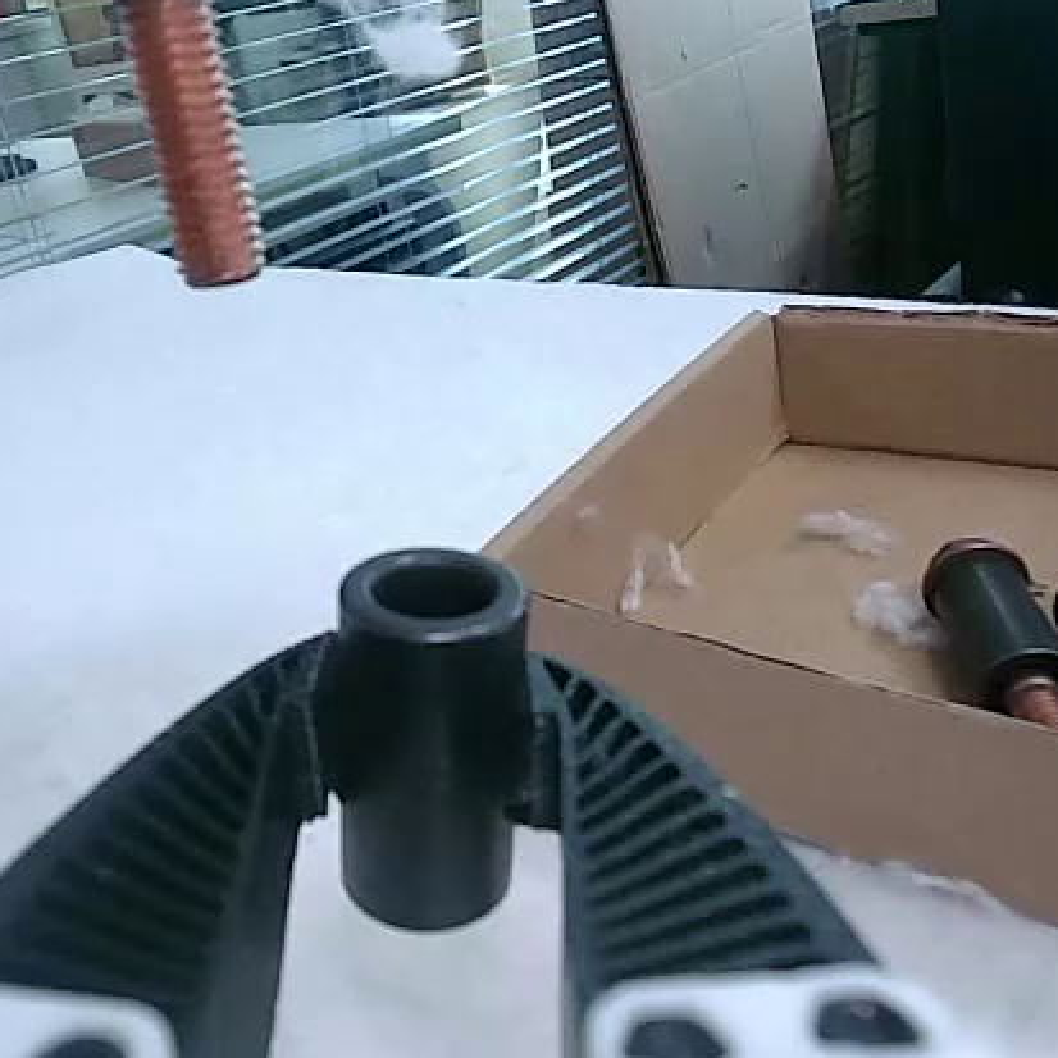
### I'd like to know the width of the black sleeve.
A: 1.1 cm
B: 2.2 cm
B

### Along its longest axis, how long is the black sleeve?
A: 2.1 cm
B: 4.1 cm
B

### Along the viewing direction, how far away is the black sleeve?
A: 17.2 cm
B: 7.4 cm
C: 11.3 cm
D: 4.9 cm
C

